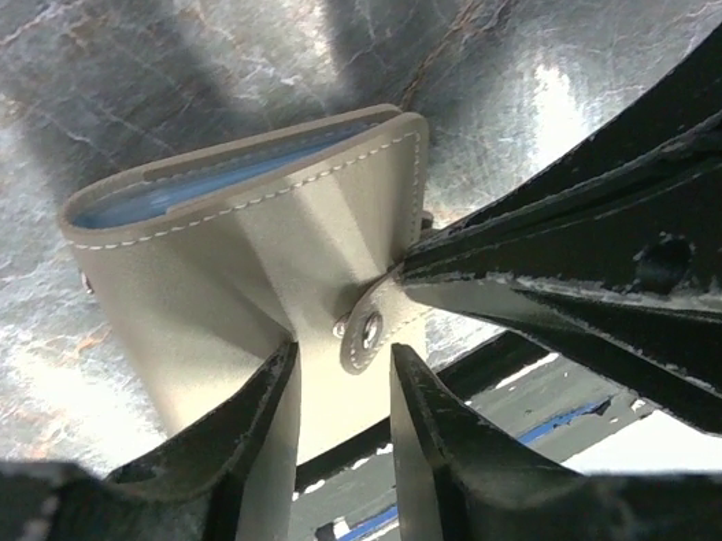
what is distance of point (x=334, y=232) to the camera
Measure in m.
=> 0.130 metres
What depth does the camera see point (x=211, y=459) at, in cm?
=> 7.8 centimetres
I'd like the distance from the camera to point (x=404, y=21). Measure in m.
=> 0.121 metres
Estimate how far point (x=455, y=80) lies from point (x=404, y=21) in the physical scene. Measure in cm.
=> 2.0 centimetres
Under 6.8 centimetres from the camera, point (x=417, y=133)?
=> No
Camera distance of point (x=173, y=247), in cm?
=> 11.2 centimetres
